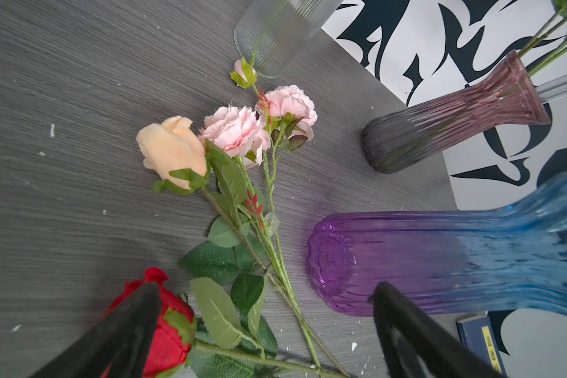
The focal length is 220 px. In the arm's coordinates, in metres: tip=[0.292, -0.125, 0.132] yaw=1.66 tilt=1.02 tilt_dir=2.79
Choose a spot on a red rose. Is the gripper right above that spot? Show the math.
Red rose: at (170, 331)
Going straight down, the gripper lands at: (195, 289)
Gap right in the picture ≈ -0.014 m
Gap up in the picture ≈ -0.021 m
Picture right, in the arm's axes = (cos(yaw), sin(yaw)) = (cos(1.66), sin(1.66)) = (-0.089, 0.996)
Picture up, in the arm's axes = (-sin(yaw), cos(yaw)) = (-0.996, -0.089)
Move = gap right × picture right + gap up × picture up = -0.014 × (-0.089, 0.996) + (-0.021) × (-0.996, -0.089) = (0.022, -0.012) m
Goal = tip + move = (0.292, -0.125) + (0.022, -0.012) = (0.314, -0.137) m
Length of the move = √(0.022² + (-0.012)²) = 0.025 m
Lined up (within 0.02 m)? 0.025 ≥ 0.02, so no
